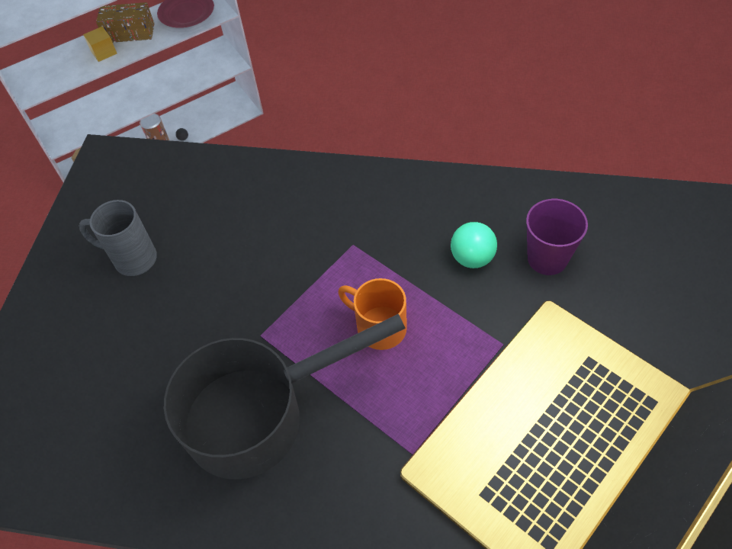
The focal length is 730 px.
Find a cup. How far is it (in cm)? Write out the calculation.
Position in the image: (554, 230)
Edge pixels: (557, 199), (557, 273)
Size in pixels = 273 - 199 = 74 px
Physical size ~ 11.4 cm
Depth = focal length * physical size / size in pixels = 730 * 11.4 / 74 = 112.5 cm
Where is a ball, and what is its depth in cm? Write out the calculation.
Position in the image: (473, 245)
Edge pixels: (473, 222), (473, 268)
Size in pixels = 268 - 222 = 46 px
Physical size ~ 7.0 cm
Depth = focal length * physical size / size in pixels = 730 * 7.0 / 46 = 111.1 cm
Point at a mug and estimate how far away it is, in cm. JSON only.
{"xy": [377, 307], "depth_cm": 113.0}
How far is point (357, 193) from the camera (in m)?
1.267
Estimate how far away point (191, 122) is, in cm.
242.1
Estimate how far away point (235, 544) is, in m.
0.954
